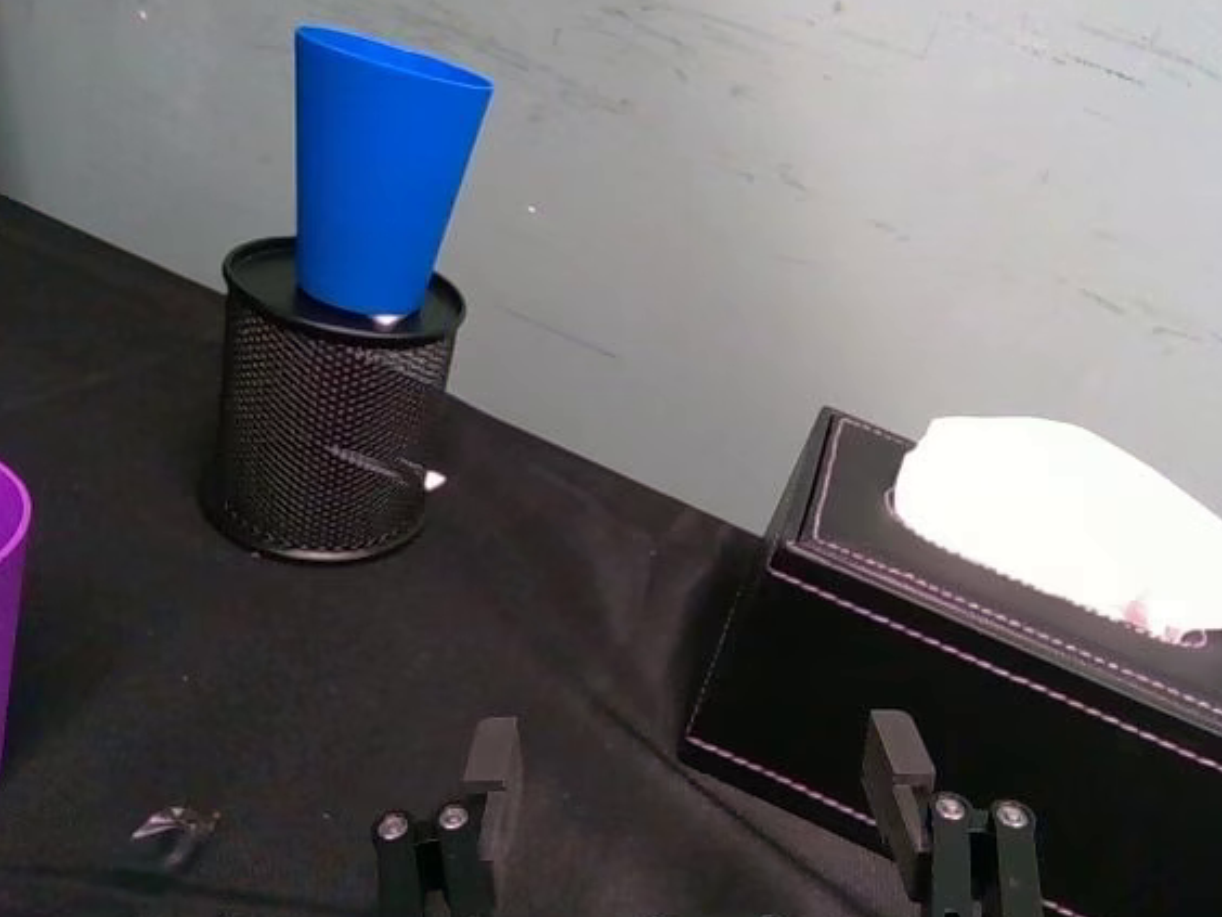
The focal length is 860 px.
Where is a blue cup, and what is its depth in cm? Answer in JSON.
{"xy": [382, 168], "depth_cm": 26.2}
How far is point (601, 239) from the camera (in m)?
0.680
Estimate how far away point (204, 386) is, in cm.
40.0
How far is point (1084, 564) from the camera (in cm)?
26.7
